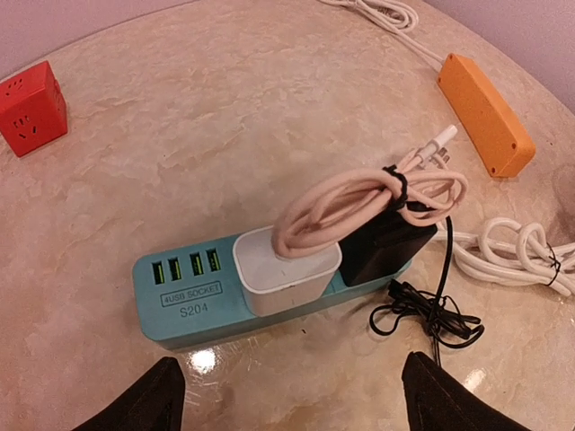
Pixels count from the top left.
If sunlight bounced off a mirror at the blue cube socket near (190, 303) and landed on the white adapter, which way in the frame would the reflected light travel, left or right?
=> Right
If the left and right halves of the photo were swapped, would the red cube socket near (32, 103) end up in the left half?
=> No
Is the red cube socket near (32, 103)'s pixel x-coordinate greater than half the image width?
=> No
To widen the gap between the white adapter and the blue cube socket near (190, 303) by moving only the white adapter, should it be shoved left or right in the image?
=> Right
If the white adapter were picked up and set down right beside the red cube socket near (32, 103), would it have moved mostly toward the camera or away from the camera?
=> Away from the camera
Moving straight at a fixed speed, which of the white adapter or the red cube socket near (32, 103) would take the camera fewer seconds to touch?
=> The white adapter
